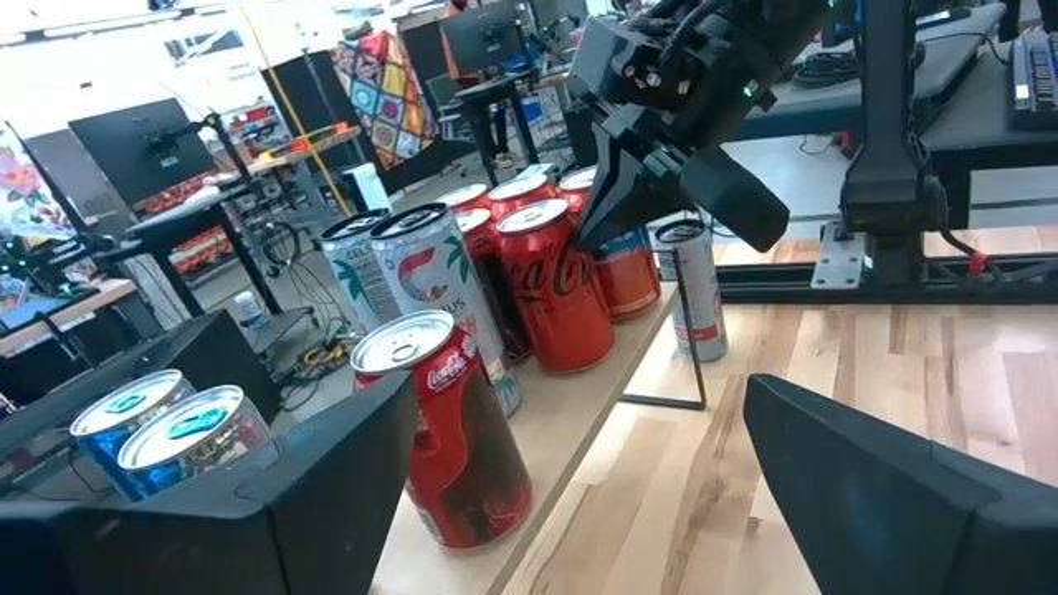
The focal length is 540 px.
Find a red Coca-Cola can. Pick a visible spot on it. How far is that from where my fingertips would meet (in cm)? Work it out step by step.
Where the fingertips would meet: at (583, 396), depth ≈ 11.0 cm
Red Coca-Cola can: at (549, 270), depth ≈ 37.0 cm
Ahead = object depth - fingertip depth = 37.0 - 11.0 = 26.0 cm
Right of the fingertips ≈ 0.1 cm
Down from the fingertips ≈ -4.1 cm
Distance = √(ahead² + right² + down²) = √(26.0² + 0.1² + (-4.1)²) = 26.3 cm
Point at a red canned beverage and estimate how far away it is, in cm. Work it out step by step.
Location: (468, 486)
Edge pixels: (399, 320), (494, 538)
Size in the image = √((494 - 399)² + (538 - 320)²) = 238 px
Physical size ≈ 12.7 cm
Depth = focal length × physical size / size in the image = 540 × 12.7 / 238 = 28.8 cm
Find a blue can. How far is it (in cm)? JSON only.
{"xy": [210, 428], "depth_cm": 22.2}
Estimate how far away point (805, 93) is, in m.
0.94
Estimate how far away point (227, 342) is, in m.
2.39
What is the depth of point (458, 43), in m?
3.81
